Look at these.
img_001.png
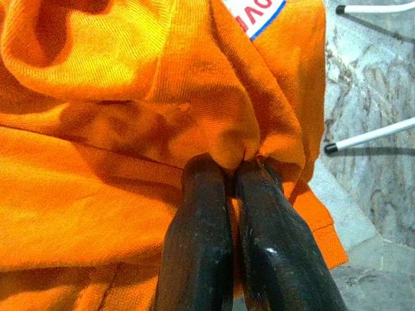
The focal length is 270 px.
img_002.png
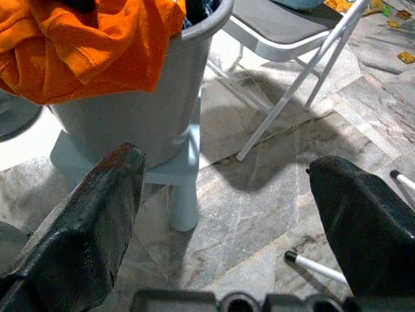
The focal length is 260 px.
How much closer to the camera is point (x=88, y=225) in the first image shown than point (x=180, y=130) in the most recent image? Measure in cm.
41
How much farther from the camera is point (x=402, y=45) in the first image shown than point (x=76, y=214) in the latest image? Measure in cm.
84
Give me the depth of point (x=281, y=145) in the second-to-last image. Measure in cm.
9
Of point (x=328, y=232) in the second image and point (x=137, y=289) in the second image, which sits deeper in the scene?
point (x=137, y=289) in the second image
